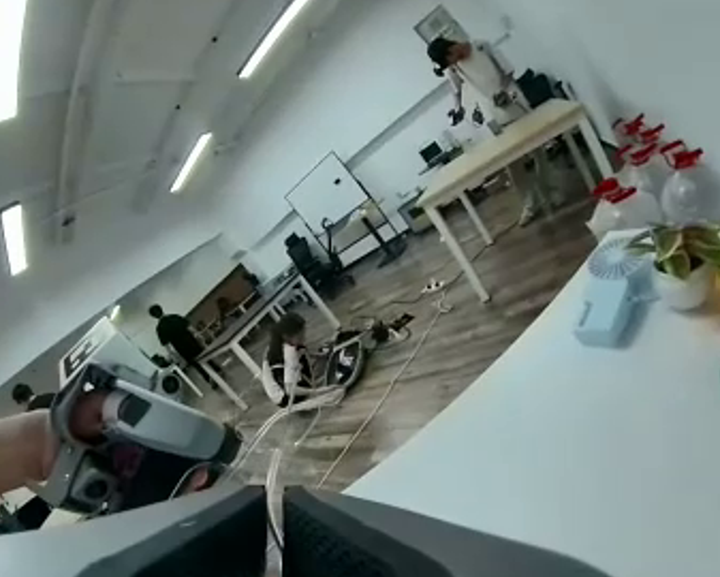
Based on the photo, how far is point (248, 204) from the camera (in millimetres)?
5861

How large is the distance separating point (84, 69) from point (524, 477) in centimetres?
385.4

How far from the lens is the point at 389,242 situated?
5.34 m

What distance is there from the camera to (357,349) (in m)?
2.44

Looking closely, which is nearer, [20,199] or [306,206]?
[20,199]

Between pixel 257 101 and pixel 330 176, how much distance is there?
1.76 m

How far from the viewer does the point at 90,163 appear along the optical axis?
3.18 metres

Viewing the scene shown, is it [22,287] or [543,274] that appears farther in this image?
[22,287]

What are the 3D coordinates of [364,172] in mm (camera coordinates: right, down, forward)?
(106, -1808, 5005)

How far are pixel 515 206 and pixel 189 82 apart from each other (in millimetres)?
4149

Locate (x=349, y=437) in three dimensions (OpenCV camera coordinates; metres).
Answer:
(-0.036, 0.848, 1.743)

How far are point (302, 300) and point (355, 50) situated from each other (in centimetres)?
427.3

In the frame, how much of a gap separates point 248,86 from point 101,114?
7.847 ft

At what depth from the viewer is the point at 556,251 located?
82.28 inches

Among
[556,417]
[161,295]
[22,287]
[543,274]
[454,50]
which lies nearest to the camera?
[556,417]

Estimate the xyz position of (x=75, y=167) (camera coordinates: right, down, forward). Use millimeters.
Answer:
(-3351, -1633, 2893)

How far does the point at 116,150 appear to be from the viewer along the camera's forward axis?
3445 mm

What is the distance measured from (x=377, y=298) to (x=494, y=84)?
2.28 metres

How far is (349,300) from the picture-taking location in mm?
4228

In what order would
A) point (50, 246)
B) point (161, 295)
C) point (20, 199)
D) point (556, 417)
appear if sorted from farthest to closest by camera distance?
point (161, 295)
point (50, 246)
point (20, 199)
point (556, 417)

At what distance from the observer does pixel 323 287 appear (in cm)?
552.9

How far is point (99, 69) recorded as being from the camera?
2.13 meters

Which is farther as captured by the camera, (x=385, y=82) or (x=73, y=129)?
(x=385, y=82)
